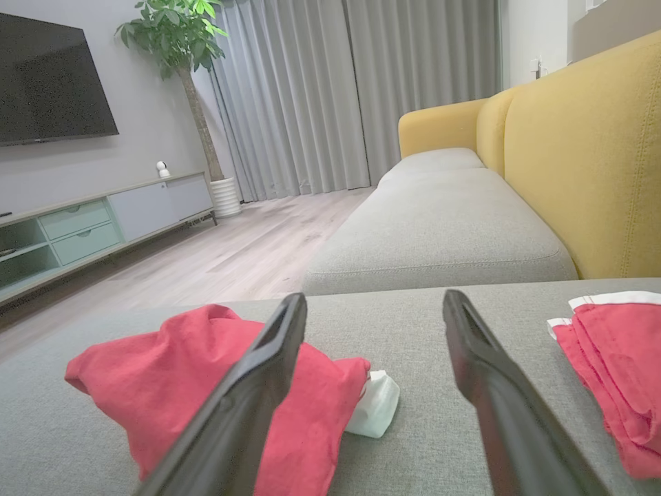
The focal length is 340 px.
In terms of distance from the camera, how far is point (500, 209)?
80.3 centimetres

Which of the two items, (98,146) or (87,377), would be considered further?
(98,146)

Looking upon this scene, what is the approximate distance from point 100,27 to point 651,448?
12.274ft

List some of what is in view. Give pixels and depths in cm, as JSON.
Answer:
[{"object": "low cabinet", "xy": [66, 227], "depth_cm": 209.6}, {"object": "TV", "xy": [12, 83], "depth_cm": 216.2}, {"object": "potted plant", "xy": [177, 34], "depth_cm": 314.8}]

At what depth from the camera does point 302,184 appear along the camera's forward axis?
4195mm

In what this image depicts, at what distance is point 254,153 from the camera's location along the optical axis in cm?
421.5

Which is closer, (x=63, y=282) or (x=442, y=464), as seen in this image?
(x=442, y=464)

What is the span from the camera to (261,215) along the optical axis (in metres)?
3.39

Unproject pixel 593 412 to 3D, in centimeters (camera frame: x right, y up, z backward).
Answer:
(18.7, -11.7, -21.1)

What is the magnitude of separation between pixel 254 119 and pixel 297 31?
1.00 metres

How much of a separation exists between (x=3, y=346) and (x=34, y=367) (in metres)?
1.56

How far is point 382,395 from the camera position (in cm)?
25.6

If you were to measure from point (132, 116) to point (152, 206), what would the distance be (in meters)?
0.92

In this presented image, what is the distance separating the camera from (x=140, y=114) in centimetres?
312.1

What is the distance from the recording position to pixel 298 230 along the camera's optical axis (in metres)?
2.55

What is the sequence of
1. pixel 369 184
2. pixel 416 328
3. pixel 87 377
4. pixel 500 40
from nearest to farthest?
pixel 87 377
pixel 416 328
pixel 500 40
pixel 369 184

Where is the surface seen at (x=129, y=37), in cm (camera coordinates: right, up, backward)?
(-163.5, 172.0, -304.2)

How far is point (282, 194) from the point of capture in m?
4.31
